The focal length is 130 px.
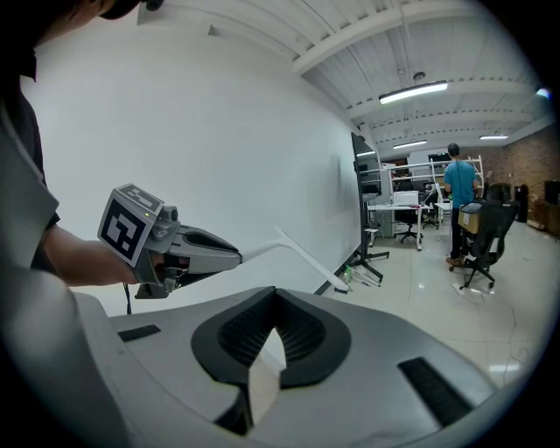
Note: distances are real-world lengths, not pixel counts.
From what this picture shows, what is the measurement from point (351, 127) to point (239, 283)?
3.392 metres

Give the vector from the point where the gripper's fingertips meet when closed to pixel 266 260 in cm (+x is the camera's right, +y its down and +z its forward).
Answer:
(-7.8, 21.8, 81.0)

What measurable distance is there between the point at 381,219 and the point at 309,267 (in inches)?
99.29

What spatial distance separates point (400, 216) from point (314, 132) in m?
2.571

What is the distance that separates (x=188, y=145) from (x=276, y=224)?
76.3cm

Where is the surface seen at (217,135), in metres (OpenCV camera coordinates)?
(-0.374, -0.536, 0.681)

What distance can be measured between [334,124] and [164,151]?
7.327ft

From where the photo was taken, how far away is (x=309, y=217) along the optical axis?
1227 mm

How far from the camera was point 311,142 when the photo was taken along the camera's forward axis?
1263 mm

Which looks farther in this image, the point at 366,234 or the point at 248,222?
the point at 366,234

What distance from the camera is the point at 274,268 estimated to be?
0.959 meters

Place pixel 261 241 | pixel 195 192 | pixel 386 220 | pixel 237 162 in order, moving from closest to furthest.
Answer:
pixel 195 192, pixel 237 162, pixel 261 241, pixel 386 220

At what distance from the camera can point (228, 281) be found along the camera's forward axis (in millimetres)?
740

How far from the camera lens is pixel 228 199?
0.747m

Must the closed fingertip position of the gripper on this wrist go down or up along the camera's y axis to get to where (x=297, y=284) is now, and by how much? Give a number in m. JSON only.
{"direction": "down", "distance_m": 0.517}

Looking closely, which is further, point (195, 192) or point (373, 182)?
point (373, 182)

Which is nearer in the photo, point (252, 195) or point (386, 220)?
point (252, 195)

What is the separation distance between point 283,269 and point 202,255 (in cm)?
93.3

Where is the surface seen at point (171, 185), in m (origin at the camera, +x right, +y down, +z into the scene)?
(-0.546, -0.190, 0.549)

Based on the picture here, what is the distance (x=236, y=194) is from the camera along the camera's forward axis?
77.7 centimetres

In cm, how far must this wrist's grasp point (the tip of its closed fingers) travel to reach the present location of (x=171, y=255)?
13.0

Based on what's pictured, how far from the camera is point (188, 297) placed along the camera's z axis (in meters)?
0.589

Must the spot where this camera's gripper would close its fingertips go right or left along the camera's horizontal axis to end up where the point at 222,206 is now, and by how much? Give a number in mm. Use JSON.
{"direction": "left", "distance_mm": 314}

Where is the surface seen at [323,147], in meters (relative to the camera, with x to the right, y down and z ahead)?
(0.543, -0.908, 1.425)

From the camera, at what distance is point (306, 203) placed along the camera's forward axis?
120.0 cm

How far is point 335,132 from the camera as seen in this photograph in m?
1.699

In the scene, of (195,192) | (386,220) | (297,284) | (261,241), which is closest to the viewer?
(195,192)
